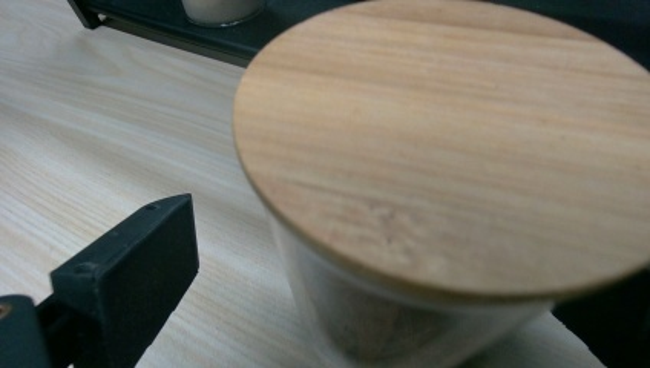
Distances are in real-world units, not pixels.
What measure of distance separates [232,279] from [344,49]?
0.095m

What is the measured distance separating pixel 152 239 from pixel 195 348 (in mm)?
65

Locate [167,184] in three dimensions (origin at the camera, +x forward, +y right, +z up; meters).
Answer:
(0.157, -0.074, -0.001)

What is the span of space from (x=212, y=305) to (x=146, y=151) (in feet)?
0.310

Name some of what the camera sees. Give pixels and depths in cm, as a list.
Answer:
- rack (138, 23): 22.8 cm

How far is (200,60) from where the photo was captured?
0.723ft

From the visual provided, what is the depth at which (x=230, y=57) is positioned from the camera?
21.3 cm

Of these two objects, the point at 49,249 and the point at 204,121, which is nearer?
the point at 49,249

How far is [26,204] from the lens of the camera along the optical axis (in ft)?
0.500

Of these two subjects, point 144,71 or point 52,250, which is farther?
point 144,71

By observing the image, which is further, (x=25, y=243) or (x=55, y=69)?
(x=55, y=69)

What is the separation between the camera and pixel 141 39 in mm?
241

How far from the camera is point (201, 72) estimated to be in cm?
21.2

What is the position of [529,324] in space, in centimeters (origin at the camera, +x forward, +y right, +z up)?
(11.3, 7.0, -4.8)

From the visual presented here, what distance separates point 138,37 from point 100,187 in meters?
0.143

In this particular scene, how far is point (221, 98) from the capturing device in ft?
0.638

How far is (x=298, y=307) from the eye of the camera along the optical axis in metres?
0.113

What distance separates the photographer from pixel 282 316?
117 millimetres
